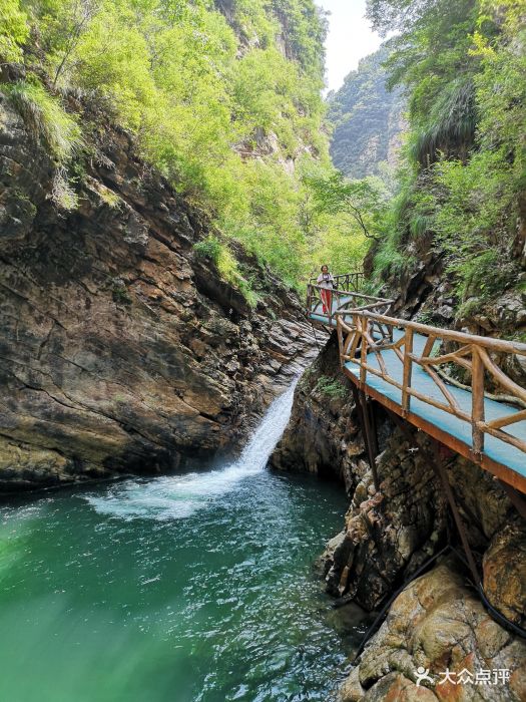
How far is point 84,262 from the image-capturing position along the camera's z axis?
12.3 m

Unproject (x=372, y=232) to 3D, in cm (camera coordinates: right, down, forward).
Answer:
(473, -514, 1719)

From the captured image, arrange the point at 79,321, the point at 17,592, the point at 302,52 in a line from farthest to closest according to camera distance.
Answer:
the point at 302,52
the point at 79,321
the point at 17,592

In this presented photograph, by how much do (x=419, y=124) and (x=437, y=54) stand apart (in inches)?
89.7

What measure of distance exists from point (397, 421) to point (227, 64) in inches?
1255

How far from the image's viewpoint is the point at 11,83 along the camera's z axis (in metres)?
9.88

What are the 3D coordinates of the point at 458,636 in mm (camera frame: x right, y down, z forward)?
(1948, 2842, 3961)

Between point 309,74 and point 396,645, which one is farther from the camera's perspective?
point 309,74

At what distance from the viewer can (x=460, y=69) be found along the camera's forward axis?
1200cm

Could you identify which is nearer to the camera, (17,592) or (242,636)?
(242,636)

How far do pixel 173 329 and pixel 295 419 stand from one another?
5.10m

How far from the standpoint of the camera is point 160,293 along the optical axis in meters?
13.3

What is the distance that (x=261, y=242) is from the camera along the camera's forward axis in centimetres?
2162

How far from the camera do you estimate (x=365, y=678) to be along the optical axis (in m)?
4.39

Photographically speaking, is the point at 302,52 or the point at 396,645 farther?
the point at 302,52

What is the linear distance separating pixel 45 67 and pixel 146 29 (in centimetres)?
855

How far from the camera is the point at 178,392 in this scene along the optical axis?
534 inches

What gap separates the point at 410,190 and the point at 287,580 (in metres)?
11.3

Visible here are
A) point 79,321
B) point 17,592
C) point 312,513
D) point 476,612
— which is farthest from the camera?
point 79,321

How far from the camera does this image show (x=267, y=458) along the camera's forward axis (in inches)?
562

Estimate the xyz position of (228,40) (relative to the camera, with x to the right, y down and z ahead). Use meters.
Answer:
(-2.43, -22.13, 28.34)

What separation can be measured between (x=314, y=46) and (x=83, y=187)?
4692 cm

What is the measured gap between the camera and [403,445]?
6.68 m
